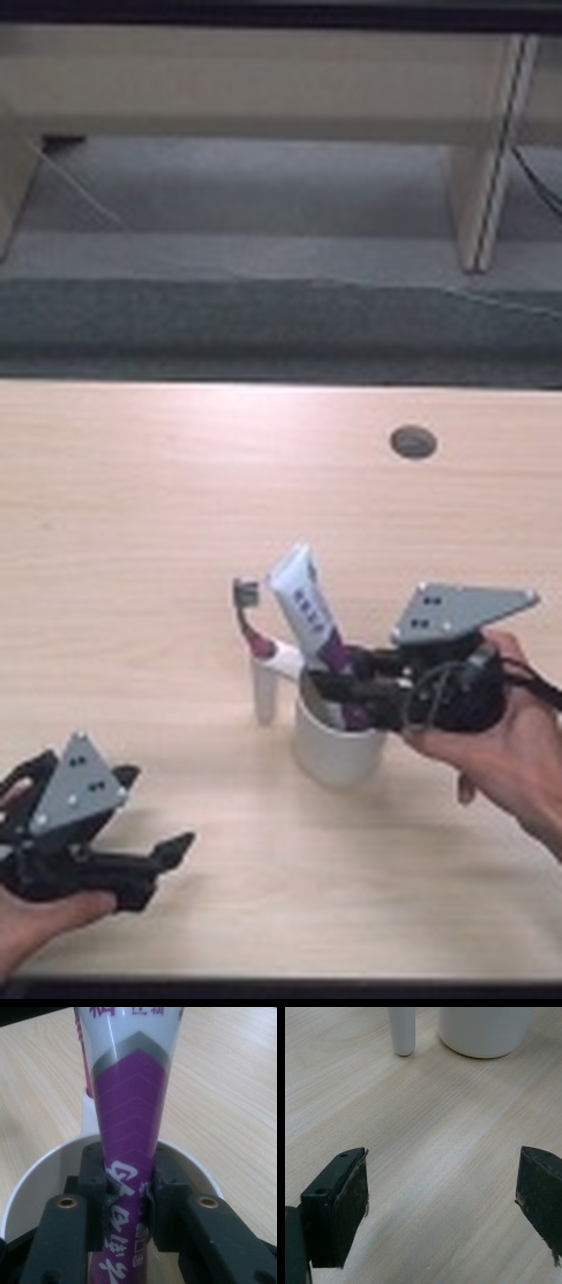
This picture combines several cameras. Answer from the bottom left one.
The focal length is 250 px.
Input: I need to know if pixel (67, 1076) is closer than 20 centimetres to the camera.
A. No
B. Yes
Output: A
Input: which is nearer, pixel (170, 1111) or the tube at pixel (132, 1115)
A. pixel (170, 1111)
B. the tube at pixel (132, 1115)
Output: B
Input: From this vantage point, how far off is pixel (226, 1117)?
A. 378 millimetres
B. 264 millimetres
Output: B
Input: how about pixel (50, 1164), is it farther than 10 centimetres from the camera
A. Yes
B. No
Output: B
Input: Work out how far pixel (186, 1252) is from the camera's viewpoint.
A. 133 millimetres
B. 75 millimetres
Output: B
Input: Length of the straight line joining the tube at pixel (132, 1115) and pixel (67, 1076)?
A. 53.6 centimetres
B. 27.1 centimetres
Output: B
